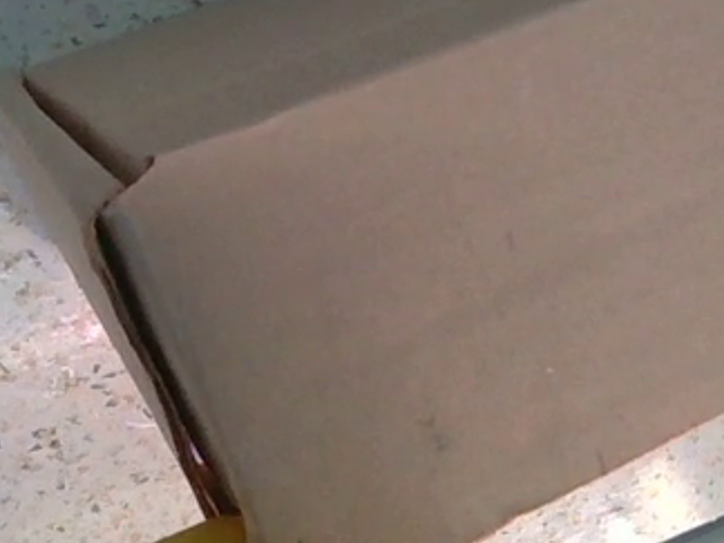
Operator: Need depth of the surface at (237, 3) from the camera.
Robot: Around 159 mm.
Operator: How much distance separates the camera from the surface at (318, 528)?
Robot: Around 71 mm.
Operator: What is the distance between the camera and the surface at (61, 524)?
Robot: Around 195 mm.
Operator: Compute the depth of the surface at (602, 144) in camera coordinates.
Robot: Around 82 mm.
Operator: From where this photo was taken, how far away is the surface at (410, 128)?
Robot: Around 75 mm.
Operator: In this picture, how far from the camera is the surface at (436, 121)?
Robot: Around 76 mm.
Operator: Determine the distance from the surface at (103, 153) to the surface at (436, 121).
Robot: Around 30 mm.
